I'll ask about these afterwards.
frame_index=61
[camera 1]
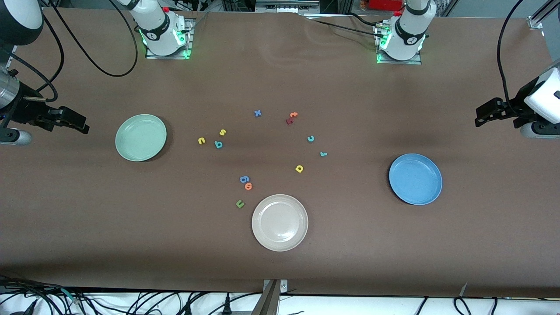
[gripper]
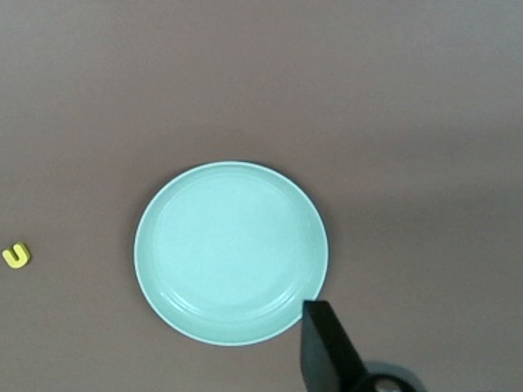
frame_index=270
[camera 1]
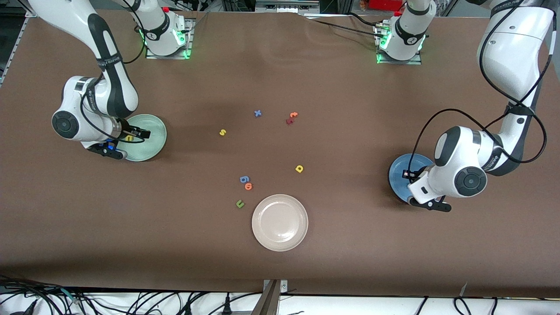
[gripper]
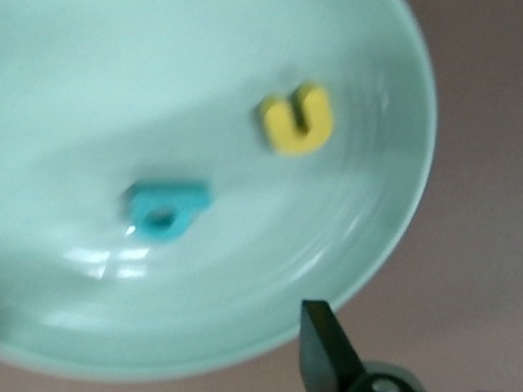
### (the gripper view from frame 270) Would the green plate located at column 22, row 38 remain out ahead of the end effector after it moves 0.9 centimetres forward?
Yes.

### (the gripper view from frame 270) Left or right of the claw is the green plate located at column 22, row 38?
Left.

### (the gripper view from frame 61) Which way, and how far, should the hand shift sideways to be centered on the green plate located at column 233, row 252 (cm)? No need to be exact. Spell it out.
Six centimetres right.

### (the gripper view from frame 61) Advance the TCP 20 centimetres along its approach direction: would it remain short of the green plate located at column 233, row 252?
Yes.

